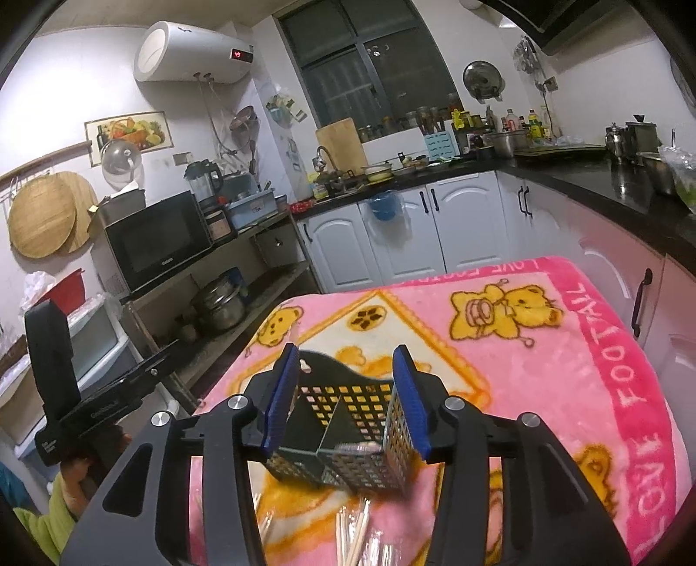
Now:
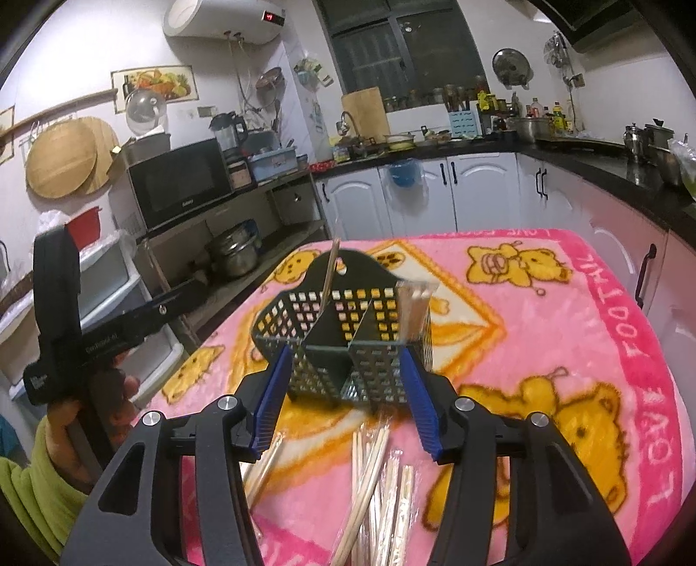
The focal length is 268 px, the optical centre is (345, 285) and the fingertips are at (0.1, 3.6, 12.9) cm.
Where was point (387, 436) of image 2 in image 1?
[367, 519]
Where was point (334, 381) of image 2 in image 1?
[312, 471]
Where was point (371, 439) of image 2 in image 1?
[353, 521]
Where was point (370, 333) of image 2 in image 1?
[345, 421]
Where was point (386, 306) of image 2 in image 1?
[356, 400]
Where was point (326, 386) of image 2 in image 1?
[305, 473]
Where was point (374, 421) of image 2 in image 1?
[355, 502]
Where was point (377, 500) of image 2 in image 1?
out of view
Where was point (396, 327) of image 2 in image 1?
[370, 417]
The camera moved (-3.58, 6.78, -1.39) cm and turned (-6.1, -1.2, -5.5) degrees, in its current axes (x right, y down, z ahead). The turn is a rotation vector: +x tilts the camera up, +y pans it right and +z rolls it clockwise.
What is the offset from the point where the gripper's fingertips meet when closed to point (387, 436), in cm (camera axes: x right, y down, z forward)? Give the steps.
Same point in image 1: (367, 519)
Lens distortion: too large to triangulate
Depth ~ 23.0 cm
Right of the camera ~ 4.1 cm
Down from the camera ~ 14.7 cm
Offset = (right, down, depth) - fingertips = (4.1, 14.7, 23.0) - (0.1, 3.6, 12.9) = (4.0, 11.1, 10.1) cm
If I closed now, would that point be between the fingertips? no
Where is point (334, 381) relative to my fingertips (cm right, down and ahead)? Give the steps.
Same point in image 1: (312, 471)
Lens distortion: too large to triangulate
Depth ~ 27.0 cm
Right of the camera ~ -1.1 cm
Down from the camera ~ 10.0 cm
Offset = (right, down, depth) - fingertips = (-1.1, 10.0, 27.0) - (0.1, 3.6, 12.9) = (-1.2, 6.4, 14.1) cm
If I closed now, would that point be between the fingertips? no
